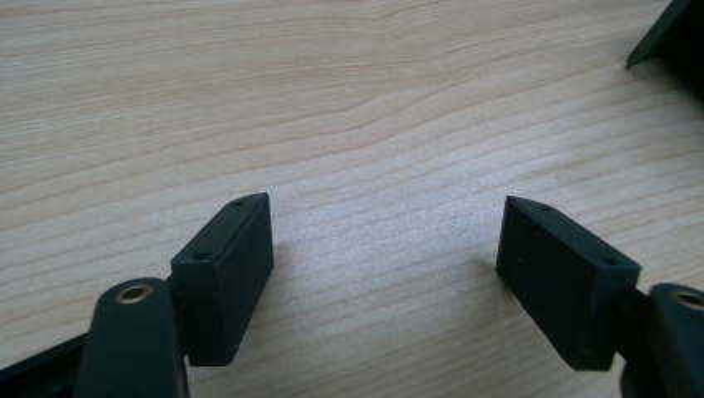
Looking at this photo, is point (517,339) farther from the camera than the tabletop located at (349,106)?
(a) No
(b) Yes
(a) No
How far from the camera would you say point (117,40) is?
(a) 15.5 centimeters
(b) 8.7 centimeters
(a) 15.5 centimeters
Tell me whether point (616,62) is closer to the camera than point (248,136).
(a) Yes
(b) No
(b) No
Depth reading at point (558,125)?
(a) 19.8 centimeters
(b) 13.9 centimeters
(b) 13.9 centimeters
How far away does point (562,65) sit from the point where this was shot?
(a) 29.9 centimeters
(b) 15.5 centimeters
(b) 15.5 centimeters
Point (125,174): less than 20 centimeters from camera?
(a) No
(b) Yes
(b) Yes
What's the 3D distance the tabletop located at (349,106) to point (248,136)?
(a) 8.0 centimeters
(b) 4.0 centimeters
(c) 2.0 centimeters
(b) 4.0 centimeters
